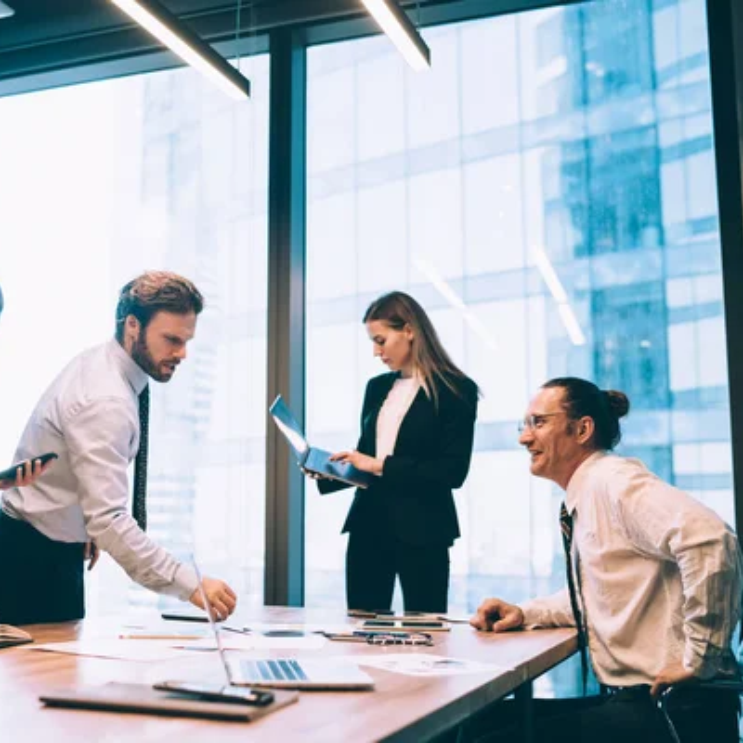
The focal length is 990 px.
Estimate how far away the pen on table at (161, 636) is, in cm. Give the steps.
Opposite edges: (118, 636), (204, 637)
Real size: about 16.1 cm
Size in the image = sqrt((204 - 118)^2 + (637 - 636)^2) = 86 px
Depth = focal length * real size / size in the image = 990 * 16.1 / 86 = 185.3 cm
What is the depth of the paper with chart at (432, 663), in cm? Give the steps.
Opposite edges: (359, 664), (499, 665)
Real size: about 21.5 cm
Size in the image = sqrt((499 - 359)^2 + (665 - 664)^2) = 140 px
Depth = focal length * real size / size in the image = 990 * 21.5 / 140 = 152.0 cm
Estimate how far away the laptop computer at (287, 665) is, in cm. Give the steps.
Opposite edges: (197, 583), (373, 687)
Real size: about 26.6 cm
Size in the image = sqrt((373 - 197)^2 + (687 - 583)^2) = 204 px
Depth = focal length * real size / size in the image = 990 * 26.6 / 204 = 129.1 cm
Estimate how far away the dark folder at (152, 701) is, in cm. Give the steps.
Opposite edges: (40, 695), (284, 708)
Real size: about 26.8 cm
Size in the image = sqrt((284 - 40)^2 + (708 - 695)^2) = 244 px
Depth = focal length * real size / size in the image = 990 * 26.8 / 244 = 108.7 cm
